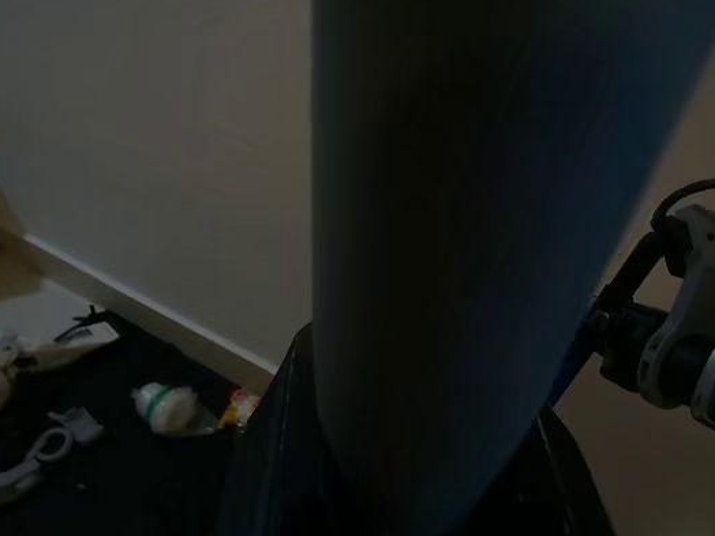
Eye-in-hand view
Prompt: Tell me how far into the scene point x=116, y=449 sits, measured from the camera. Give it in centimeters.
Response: 89.8 cm

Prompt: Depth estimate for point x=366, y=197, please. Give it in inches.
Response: 2.1 in

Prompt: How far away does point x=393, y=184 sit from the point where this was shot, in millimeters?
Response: 53 mm

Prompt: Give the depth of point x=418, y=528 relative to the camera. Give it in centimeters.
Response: 6.8 cm

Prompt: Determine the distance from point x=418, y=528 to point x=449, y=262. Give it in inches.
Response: 1.4 in

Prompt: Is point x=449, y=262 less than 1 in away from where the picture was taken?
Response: No

